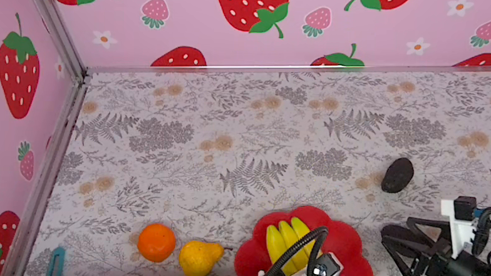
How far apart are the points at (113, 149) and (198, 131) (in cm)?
20.4
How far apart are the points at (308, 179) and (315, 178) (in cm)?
1.8
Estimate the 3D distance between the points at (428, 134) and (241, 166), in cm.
45.9
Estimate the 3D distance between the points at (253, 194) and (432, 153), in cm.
43.1
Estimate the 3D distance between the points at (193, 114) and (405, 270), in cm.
64.4
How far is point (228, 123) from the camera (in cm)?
113.0
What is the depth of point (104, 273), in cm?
89.1
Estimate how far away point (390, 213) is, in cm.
97.4
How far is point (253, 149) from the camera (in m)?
1.083
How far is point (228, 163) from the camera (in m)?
1.057
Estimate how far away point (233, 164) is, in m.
1.056
